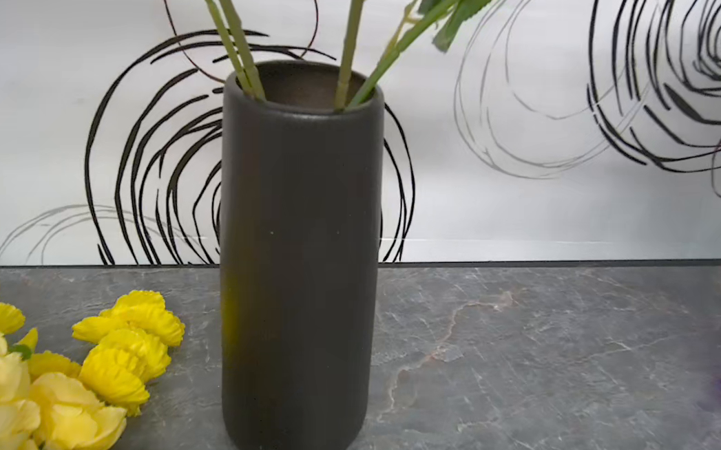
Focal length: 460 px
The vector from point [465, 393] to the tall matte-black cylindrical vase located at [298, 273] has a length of 20.1 centimeters.
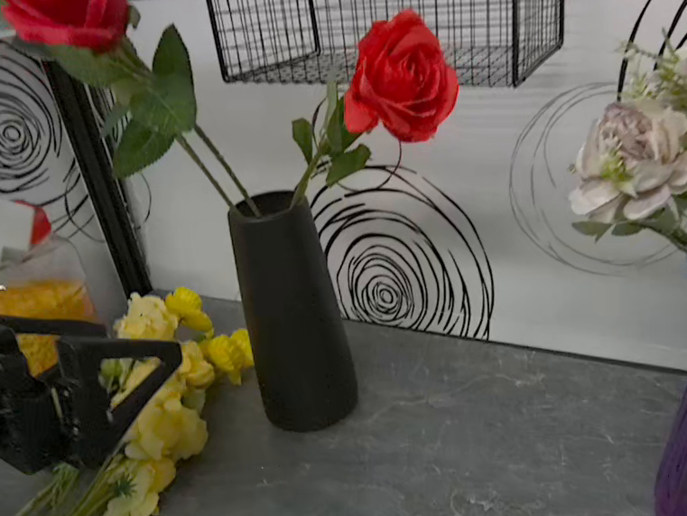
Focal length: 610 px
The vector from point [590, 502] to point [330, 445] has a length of 25.0 centimeters.
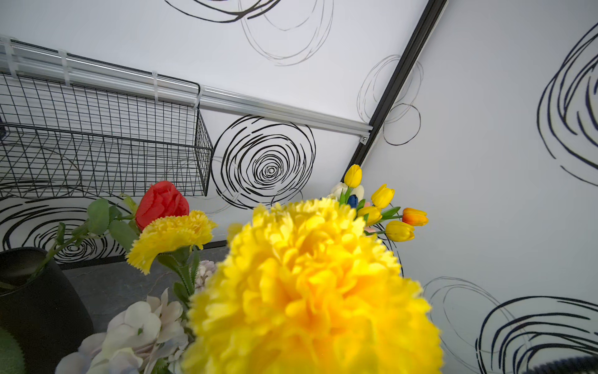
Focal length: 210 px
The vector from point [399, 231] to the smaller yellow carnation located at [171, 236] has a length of 32.0 centimeters.
